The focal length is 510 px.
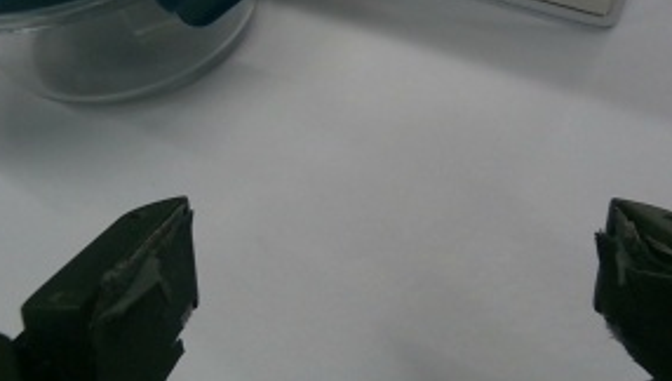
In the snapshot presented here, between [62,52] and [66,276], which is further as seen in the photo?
[62,52]

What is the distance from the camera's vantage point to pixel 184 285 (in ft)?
0.29

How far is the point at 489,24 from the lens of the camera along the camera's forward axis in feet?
0.75

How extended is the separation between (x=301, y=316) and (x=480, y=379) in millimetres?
58

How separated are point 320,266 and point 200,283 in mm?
41

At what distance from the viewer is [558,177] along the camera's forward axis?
18.1 cm

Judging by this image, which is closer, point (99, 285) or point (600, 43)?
point (99, 285)

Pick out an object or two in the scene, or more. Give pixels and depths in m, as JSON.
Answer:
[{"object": "container", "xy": [92, 45], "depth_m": 0.253}]

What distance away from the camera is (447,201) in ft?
0.60

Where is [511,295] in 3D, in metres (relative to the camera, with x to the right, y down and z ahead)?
(0.056, 0.033, 0.160)

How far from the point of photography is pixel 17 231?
197 mm

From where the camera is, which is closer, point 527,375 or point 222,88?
point 527,375

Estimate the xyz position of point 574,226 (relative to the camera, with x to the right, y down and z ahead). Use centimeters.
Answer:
(8.1, 1.2, 17.0)

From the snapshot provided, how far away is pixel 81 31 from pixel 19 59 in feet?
0.10

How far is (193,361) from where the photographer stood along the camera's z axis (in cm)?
16.1

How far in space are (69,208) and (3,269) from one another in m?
0.03

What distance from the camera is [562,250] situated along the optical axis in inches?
6.54

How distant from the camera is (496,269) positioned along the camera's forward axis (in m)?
0.17
